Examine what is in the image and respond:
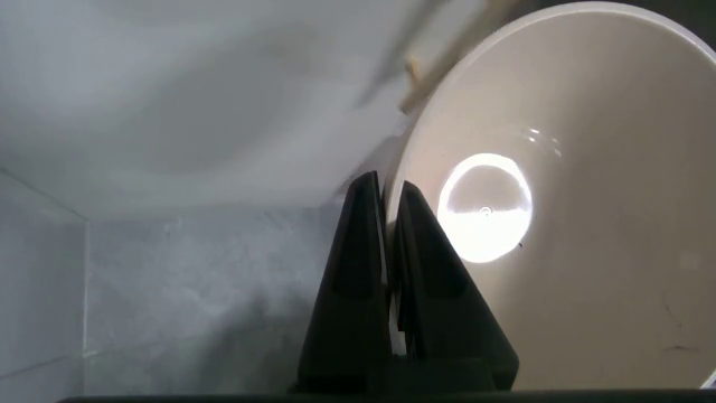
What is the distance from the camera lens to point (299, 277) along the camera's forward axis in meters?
0.747

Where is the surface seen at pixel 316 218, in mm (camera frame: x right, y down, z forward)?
(-89, 28, 792)

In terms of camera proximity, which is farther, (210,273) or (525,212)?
(210,273)

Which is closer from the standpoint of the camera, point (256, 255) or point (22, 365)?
point (22, 365)

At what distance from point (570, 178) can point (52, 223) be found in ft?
2.027

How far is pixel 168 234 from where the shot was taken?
2.180ft

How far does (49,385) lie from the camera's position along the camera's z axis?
1.674ft

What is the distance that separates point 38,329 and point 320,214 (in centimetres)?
49.1

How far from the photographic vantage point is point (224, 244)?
2.303 feet

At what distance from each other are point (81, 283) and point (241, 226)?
272mm

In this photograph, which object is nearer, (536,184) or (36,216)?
(536,184)

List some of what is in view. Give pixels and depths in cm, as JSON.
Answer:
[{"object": "bowl", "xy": [559, 224], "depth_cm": 19.1}]

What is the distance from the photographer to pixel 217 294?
680 mm

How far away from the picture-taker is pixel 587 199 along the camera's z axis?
0.614 feet

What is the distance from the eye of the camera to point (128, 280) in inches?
24.85

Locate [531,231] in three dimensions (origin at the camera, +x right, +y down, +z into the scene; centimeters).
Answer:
(9.2, 1.3, 19.3)

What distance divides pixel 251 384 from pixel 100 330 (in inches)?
10.62

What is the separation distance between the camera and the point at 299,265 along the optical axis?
752 mm
